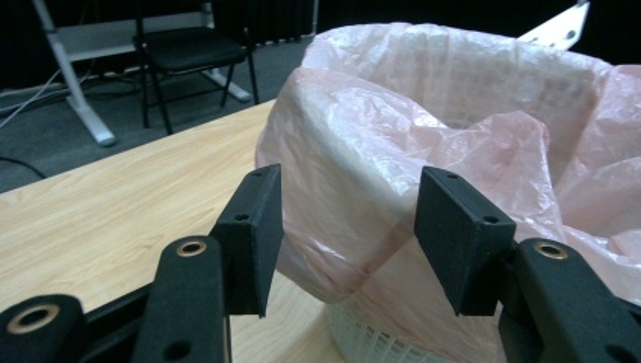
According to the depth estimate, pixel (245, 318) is 33 centimetres from the camera.
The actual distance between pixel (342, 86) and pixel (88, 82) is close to 225 centimetres.
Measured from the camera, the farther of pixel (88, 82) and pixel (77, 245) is pixel (88, 82).
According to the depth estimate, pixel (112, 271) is 37 centimetres from the camera.
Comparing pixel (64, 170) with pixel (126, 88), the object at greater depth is pixel (126, 88).
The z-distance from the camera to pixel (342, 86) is 15 centimetres.
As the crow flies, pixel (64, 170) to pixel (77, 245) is 127 centimetres.
